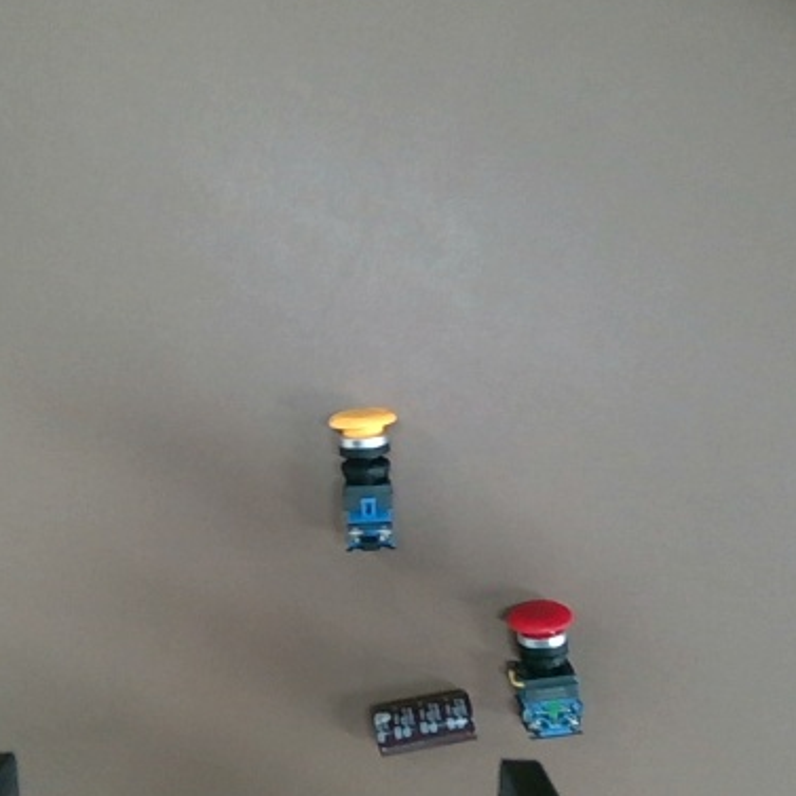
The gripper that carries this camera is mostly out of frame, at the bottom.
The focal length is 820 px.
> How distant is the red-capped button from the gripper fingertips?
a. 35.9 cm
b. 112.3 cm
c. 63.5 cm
a. 35.9 cm
